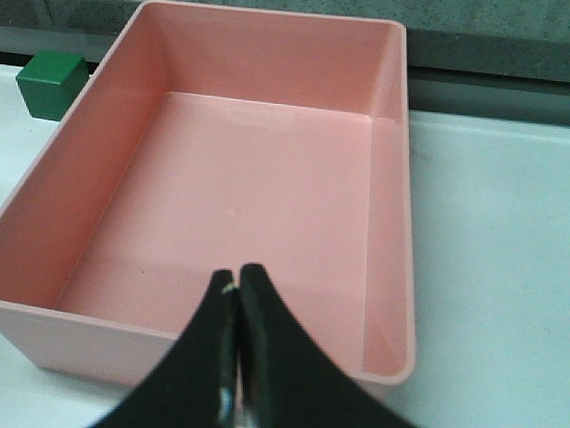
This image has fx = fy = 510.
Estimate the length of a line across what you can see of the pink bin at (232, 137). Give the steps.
Actual size: about 24.1 cm
Opposite edges: (18, 186), (409, 204)
Size in the image = sqrt((409 - 18)^2 + (204 - 186)^2) = 391 px
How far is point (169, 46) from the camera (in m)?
0.504
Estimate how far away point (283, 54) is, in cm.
48.7
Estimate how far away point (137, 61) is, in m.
0.466
